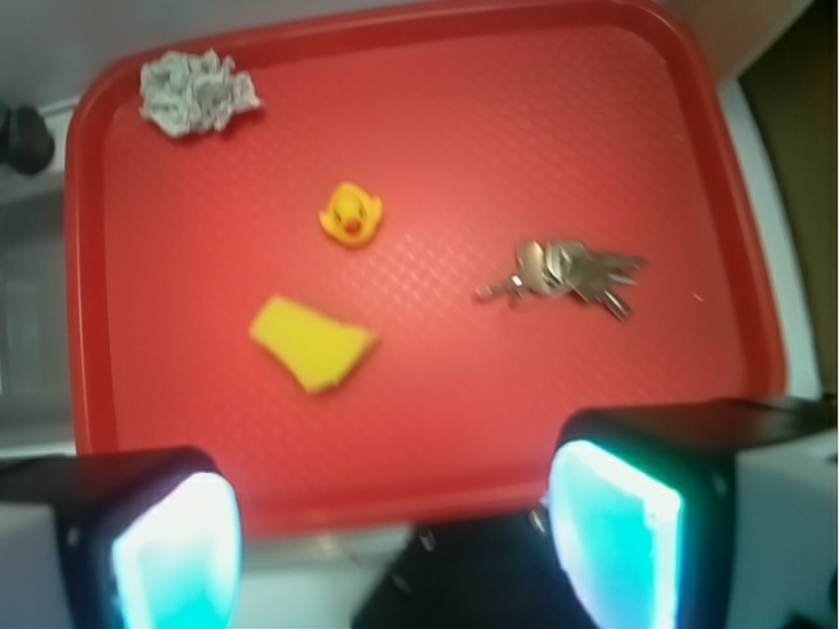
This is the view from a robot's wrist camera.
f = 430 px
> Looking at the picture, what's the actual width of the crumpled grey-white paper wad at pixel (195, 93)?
4.6 cm
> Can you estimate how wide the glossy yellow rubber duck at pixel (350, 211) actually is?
3.1 cm
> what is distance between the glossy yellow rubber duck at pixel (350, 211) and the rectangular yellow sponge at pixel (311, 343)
7.2 cm
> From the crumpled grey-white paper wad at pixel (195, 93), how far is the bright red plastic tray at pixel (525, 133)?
19.3 cm
